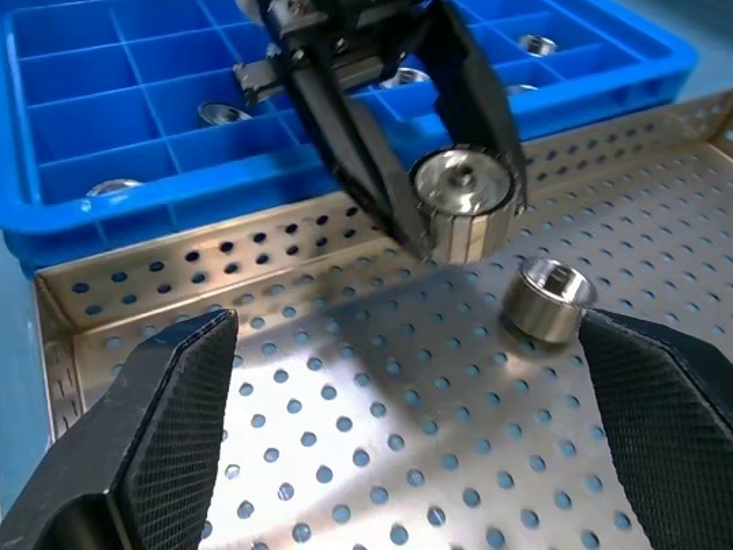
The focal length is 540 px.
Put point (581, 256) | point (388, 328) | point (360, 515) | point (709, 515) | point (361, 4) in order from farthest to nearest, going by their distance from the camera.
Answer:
point (581, 256), point (388, 328), point (360, 515), point (361, 4), point (709, 515)

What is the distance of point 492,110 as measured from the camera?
184mm

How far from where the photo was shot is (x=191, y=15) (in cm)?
35.8

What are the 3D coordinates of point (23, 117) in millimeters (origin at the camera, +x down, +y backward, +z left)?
(-73, -241, 159)

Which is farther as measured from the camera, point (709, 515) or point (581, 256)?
point (581, 256)

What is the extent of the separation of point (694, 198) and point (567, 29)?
0.14 m

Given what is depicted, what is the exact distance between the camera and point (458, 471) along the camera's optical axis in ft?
0.65

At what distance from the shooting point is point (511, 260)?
0.27 m

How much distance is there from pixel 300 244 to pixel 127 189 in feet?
0.26

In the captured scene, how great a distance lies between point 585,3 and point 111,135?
12.27 inches

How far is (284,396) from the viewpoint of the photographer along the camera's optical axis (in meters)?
0.21

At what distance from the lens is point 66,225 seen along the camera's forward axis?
185mm

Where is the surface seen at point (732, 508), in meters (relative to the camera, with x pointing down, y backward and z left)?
(0.027, -0.064, -0.042)

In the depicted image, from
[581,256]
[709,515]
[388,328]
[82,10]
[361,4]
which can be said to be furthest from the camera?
[82,10]

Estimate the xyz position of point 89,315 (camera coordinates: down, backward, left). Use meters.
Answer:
(0.017, -0.217, 0.114)

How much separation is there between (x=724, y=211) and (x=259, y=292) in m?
0.26

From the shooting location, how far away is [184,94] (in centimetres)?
29.0

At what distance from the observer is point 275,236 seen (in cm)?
23.5

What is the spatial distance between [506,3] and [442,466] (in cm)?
35.2

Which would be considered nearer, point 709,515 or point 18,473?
point 709,515

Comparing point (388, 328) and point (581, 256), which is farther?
point (581, 256)

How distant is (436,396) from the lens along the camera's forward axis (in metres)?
0.22
